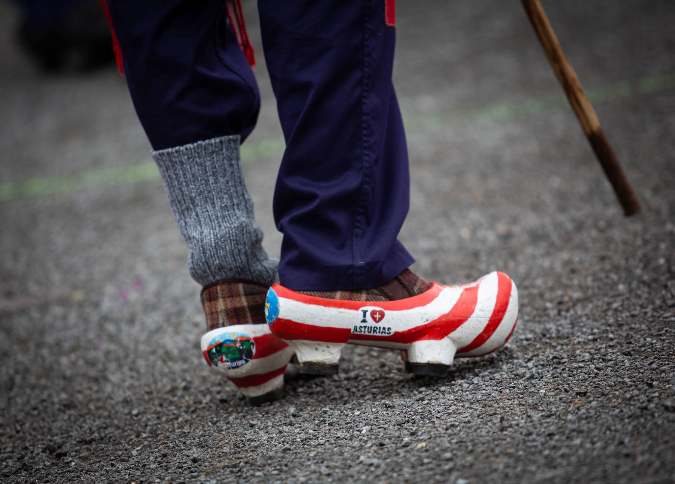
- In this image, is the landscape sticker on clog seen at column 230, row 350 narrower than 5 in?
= yes
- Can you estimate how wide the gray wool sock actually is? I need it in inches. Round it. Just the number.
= 4
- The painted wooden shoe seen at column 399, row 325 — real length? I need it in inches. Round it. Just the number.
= 12
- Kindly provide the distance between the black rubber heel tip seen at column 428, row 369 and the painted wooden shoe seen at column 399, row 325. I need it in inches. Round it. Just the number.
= 3
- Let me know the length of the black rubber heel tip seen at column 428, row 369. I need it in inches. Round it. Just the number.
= 2
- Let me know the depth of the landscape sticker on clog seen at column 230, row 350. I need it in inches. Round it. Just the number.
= 42
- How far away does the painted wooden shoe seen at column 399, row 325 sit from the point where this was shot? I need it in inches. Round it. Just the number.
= 40
